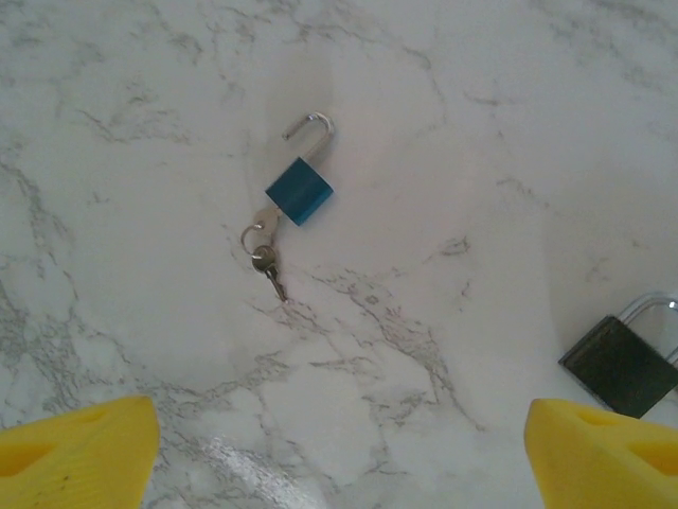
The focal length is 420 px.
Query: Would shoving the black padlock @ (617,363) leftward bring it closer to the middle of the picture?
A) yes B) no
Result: A) yes
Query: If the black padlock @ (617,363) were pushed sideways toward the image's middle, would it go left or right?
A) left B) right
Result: A) left
